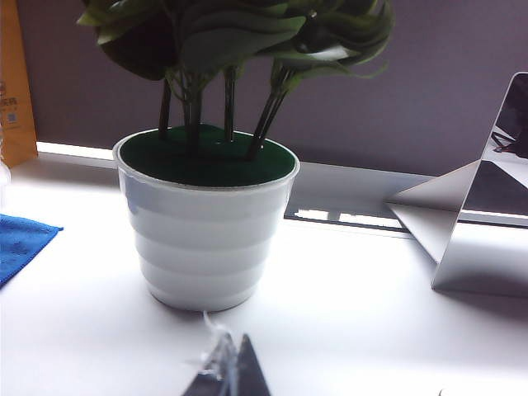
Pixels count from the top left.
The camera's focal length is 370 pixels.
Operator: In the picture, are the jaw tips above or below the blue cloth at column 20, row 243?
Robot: below
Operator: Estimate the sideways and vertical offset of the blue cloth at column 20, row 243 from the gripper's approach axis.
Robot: left 25.6 centimetres, down 15.3 centimetres
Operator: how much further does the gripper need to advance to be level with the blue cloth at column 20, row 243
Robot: 25.5 centimetres
